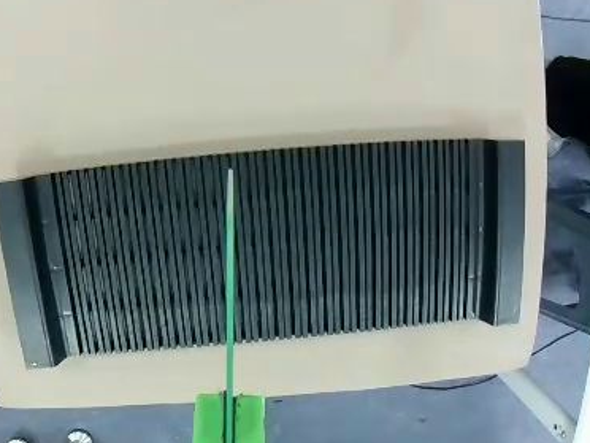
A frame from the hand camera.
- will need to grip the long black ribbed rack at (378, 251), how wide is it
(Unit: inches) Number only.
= 6.9
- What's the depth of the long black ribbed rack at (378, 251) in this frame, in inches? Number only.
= 20.1
